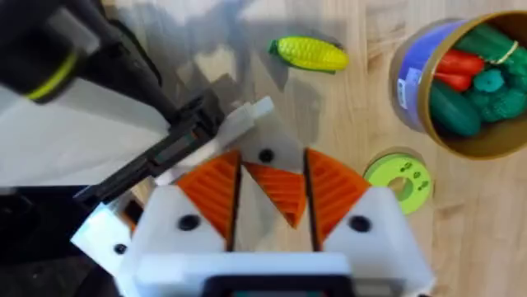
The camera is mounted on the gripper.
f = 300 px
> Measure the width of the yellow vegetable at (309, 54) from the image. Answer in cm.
3.4 cm
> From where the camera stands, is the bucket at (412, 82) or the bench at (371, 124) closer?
the bucket
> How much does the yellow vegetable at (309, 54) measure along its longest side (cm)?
9.0 cm
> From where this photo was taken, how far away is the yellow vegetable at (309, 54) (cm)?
32.3 cm
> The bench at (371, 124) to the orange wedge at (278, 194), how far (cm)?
22.1 cm
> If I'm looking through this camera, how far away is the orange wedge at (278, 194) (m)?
0.216 m
